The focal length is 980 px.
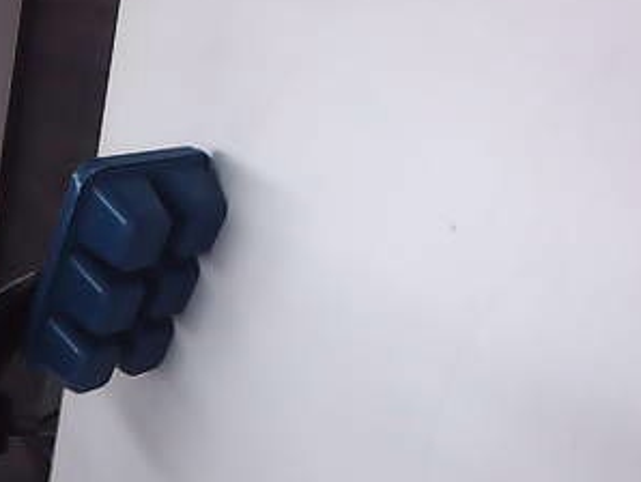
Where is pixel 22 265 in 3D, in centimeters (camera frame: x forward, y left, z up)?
(328.7, 102.3, -8.3)

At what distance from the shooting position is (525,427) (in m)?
0.241

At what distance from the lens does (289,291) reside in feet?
1.149

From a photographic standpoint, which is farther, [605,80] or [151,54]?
[151,54]

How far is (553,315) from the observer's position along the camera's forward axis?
239mm

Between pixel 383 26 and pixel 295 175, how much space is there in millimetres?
65

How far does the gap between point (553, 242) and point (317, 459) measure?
0.120m

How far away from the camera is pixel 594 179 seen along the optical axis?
0.234m

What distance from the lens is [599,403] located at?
223 millimetres

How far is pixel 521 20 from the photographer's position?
0.861 ft

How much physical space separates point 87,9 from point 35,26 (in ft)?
1.814

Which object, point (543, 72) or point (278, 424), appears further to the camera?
point (278, 424)

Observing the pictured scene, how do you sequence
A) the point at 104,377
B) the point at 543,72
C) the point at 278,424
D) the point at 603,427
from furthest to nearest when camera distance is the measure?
the point at 104,377, the point at 278,424, the point at 543,72, the point at 603,427

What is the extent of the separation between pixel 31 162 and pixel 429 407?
3146mm

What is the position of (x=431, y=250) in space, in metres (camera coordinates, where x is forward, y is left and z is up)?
(0.282, -0.031, -0.003)

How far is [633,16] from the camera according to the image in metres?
0.230

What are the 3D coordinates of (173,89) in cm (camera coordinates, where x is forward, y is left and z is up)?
(46.7, 7.0, 7.2)

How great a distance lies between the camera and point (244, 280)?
1.252 ft

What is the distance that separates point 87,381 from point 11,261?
3.163 metres

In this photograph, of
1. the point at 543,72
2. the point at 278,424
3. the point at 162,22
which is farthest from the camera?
the point at 162,22

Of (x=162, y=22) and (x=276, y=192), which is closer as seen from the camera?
(x=276, y=192)

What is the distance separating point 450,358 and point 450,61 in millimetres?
84

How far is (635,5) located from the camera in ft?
0.756
